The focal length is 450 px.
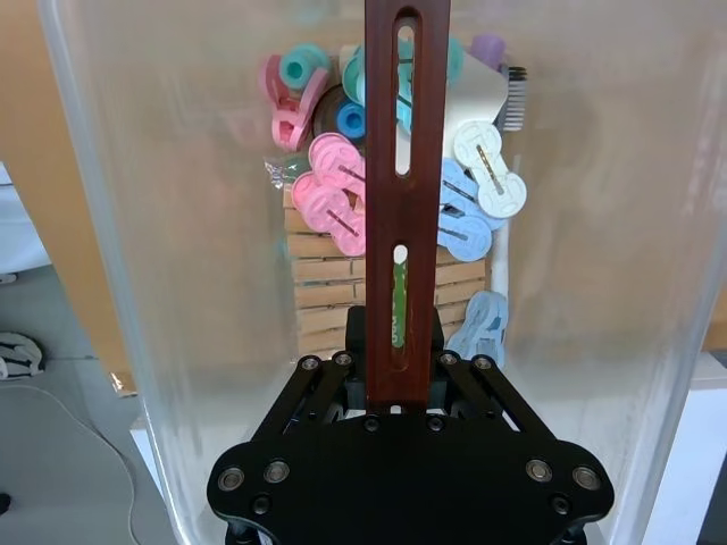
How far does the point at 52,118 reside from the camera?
0.299 metres

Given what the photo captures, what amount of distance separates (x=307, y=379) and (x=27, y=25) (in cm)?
29.5

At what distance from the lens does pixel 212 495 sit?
0.104m

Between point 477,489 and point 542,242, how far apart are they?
250mm

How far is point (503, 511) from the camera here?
99 mm

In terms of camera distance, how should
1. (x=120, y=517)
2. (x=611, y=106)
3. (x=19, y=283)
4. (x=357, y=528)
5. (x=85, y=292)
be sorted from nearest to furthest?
(x=357, y=528) < (x=611, y=106) < (x=85, y=292) < (x=19, y=283) < (x=120, y=517)

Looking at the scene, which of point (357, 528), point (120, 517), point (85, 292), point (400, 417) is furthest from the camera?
point (120, 517)

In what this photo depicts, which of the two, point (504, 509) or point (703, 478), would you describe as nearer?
point (504, 509)

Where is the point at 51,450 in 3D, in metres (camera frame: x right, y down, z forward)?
(-0.794, 0.455, 1.129)

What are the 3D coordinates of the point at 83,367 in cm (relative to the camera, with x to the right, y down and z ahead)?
(-63.5, 21.6, 100.6)

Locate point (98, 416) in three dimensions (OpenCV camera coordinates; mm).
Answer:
(-639, 348, 1070)

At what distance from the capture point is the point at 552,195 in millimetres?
305

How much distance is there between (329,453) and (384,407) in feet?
0.106

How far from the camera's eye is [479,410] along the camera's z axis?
0.136m

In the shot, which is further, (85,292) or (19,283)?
(19,283)

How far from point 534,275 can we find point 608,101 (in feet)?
0.408

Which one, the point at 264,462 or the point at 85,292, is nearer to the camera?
the point at 264,462

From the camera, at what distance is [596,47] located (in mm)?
263

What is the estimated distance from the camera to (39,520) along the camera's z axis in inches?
49.19

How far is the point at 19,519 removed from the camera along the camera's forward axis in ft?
4.100

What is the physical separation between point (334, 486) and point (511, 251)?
0.839 feet

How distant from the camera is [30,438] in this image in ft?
3.657

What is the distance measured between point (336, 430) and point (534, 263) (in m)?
0.250
